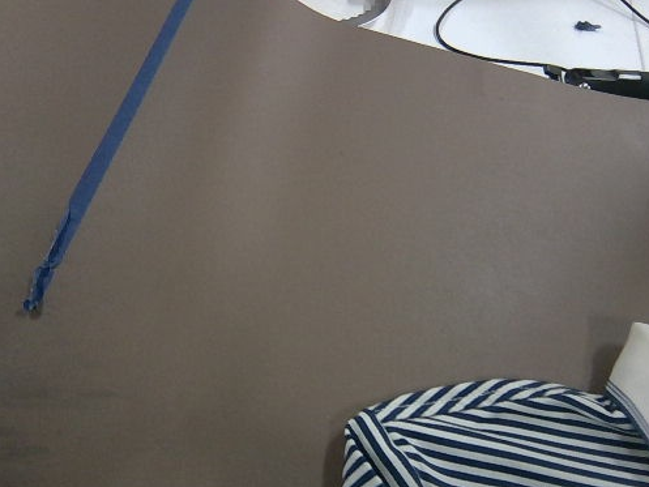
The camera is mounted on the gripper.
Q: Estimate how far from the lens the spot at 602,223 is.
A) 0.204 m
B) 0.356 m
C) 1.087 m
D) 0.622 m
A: B)
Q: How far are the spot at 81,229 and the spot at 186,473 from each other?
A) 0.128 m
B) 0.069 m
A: A)
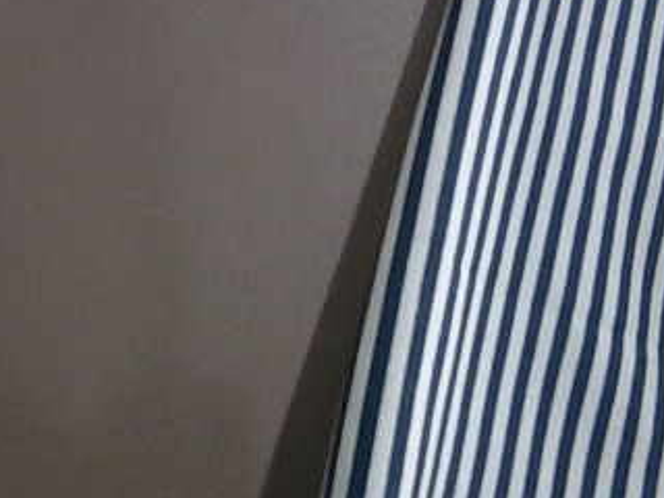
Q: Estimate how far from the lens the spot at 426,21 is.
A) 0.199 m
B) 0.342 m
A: A)
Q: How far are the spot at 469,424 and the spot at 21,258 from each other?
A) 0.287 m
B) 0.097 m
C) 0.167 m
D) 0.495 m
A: B)
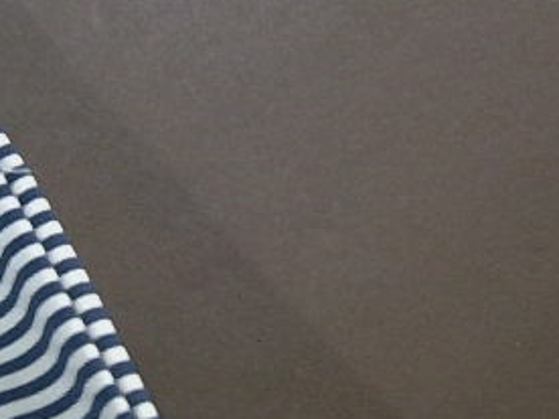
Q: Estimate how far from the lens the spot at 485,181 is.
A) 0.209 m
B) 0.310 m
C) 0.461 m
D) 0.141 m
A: A)
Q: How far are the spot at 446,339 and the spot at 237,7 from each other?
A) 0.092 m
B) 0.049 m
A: A)
